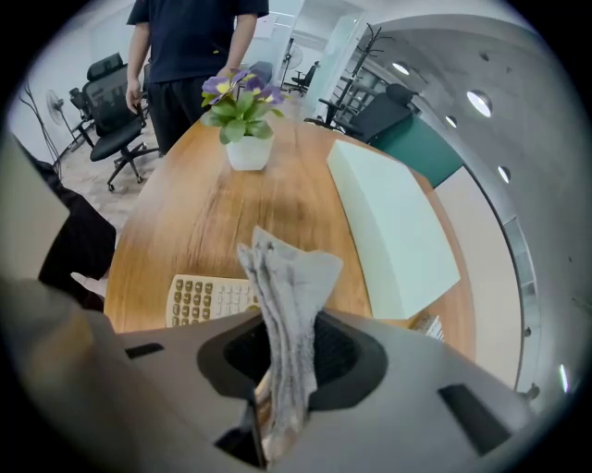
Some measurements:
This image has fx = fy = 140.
Question: does the spot at (237, 220) sit further than 100 millimeters away from the lens
(a) No
(b) Yes
Answer: b

Question: How far does the camera sit from the spot at (363, 282)?
(a) 146 millimeters
(b) 104 millimeters
(c) 286 millimeters
(d) 204 millimeters
Answer: d

Question: Tell me if the spot at (317, 206) is beyond 370 millimeters from the camera.
(a) Yes
(b) No
Answer: b

Question: Depth reading at the spot at (330, 196)?
(a) 144 millimeters
(b) 266 millimeters
Answer: b

Question: I'm trying to tell which is farther from the camera, the spot at (214, 234) or the spot at (315, 216).
(a) the spot at (315, 216)
(b) the spot at (214, 234)
Answer: a

Question: Has the spot at (275, 176) got more than 530 millimeters of space between it and the camera?
(a) Yes
(b) No
Answer: b

Question: Distance between the spot at (330, 196) and the spot at (237, 220) please
(a) 916 millimeters
(b) 531 millimeters
(c) 307 millimeters
(d) 178 millimeters
Answer: d

